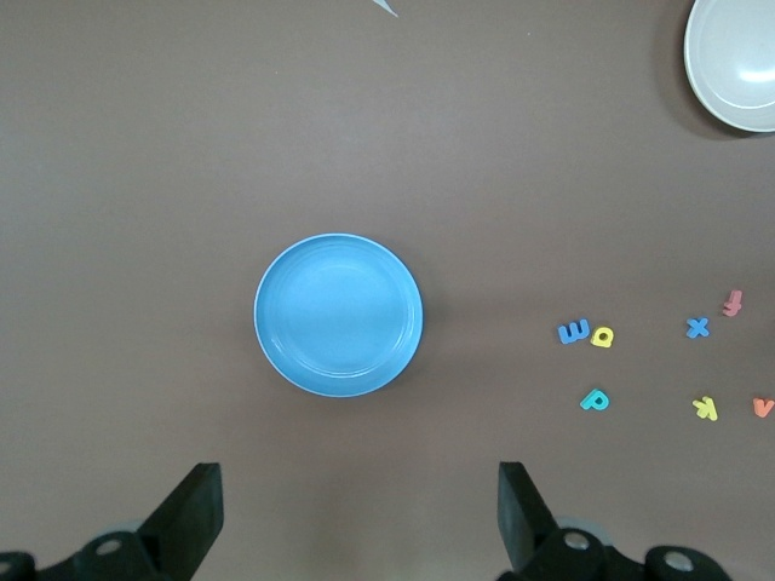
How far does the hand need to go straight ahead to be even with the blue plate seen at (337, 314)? I'd say 40.9cm.
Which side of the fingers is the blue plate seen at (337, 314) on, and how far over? Roughly 5.6cm to the left.
